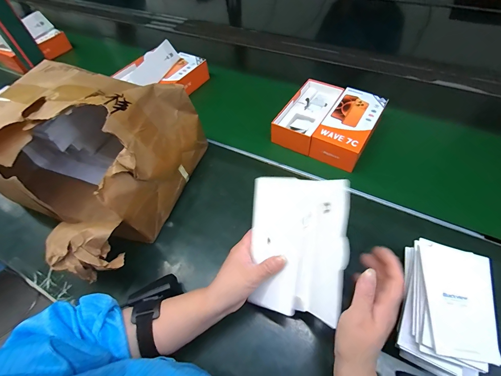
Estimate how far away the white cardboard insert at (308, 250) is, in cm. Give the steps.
Opposite edges: (297, 178), (291, 316)
Real span ≈ 17.3 cm
Apparent span = sqrt((297 - 291)^2 + (316 - 178)^2) = 138 px
Focal length ≈ 270 px
Depth = focal length * real span / apparent span = 270 * 17.3 / 138 = 33.8 cm
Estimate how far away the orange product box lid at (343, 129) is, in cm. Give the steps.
Opposite edges: (365, 92), (326, 163)
Real span ≈ 16.9 cm
Apparent span = sqrt((365 - 326)^2 + (163 - 92)^2) = 81 px
Depth = focal length * real span / apparent span = 270 * 16.9 / 81 = 56.3 cm
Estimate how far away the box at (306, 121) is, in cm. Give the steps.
Opposite edges: (321, 81), (285, 148)
Real span ≈ 16.9 cm
Apparent span = sqrt((321 - 285)^2 + (148 - 81)^2) = 76 px
Depth = focal length * real span / apparent span = 270 * 16.9 / 76 = 60.0 cm
